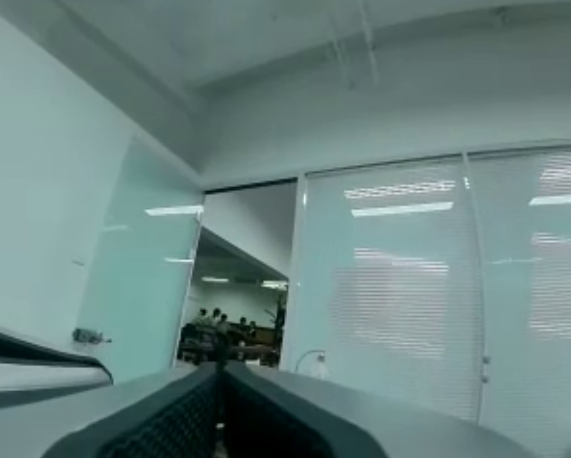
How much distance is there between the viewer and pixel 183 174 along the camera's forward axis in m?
2.238

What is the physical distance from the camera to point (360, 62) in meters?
2.319

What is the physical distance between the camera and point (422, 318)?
5.137 ft

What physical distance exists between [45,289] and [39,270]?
11.6 cm

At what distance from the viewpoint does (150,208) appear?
1.930 metres

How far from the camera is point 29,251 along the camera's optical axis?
1155 mm

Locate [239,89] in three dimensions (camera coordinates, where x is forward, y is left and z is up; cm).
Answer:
(281.0, 43.8, 145.3)

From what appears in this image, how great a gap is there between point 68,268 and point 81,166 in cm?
62.4

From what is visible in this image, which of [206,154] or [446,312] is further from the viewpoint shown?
[206,154]

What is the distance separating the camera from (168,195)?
2.091 metres

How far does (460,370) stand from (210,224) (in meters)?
2.200

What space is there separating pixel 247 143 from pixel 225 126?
387 mm

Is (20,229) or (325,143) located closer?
(20,229)

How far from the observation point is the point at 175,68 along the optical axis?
2358 mm

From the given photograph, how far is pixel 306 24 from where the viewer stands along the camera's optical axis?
80.49 inches

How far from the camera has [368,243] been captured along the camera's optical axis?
1.842 m

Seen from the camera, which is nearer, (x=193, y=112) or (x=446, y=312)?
(x=446, y=312)

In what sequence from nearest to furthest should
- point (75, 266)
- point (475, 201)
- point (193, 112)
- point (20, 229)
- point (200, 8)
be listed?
point (20, 229) < point (75, 266) < point (475, 201) < point (200, 8) < point (193, 112)

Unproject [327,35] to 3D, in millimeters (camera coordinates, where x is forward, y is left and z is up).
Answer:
(2125, -399, 1547)

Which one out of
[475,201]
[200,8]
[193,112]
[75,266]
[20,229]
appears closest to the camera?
[20,229]

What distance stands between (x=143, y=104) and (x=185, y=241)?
1.257 meters

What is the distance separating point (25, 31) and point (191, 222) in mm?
1940

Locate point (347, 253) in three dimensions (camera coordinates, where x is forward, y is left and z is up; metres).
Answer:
(1.872, -0.391, -0.152)
